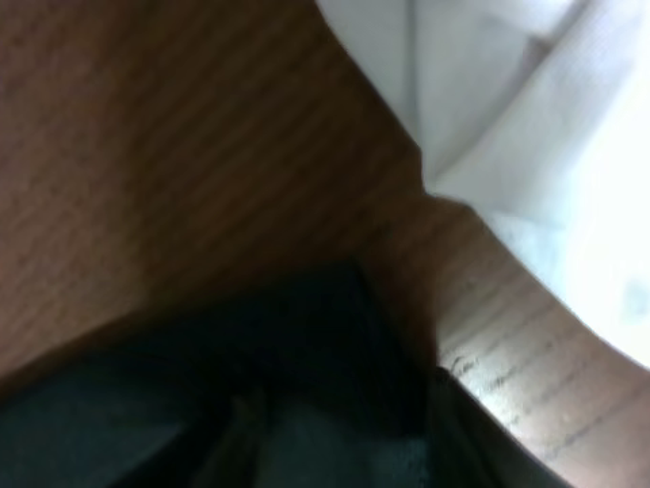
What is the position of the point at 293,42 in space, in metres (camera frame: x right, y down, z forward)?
(-0.006, -0.036, 0.079)

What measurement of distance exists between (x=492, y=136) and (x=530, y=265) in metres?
0.029

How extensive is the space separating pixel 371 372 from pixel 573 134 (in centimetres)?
6.1

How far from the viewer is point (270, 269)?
91 millimetres

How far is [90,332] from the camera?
9.7 centimetres

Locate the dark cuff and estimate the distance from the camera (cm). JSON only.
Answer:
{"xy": [309, 326], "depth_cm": 9.4}

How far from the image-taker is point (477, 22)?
6.7cm

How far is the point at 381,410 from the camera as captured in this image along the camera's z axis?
98 millimetres

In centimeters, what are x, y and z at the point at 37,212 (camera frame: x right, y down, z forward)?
(-5.8, -0.6, 9.1)

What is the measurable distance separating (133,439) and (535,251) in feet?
0.320

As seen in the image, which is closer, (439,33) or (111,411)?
(439,33)

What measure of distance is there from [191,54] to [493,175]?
5.8 cm

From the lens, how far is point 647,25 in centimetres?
6.0

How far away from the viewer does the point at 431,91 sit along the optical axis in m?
0.073

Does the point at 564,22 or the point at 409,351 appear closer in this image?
the point at 564,22

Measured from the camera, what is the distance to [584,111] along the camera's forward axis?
6.5 cm

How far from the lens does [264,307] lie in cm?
9.3

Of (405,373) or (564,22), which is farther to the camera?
(405,373)
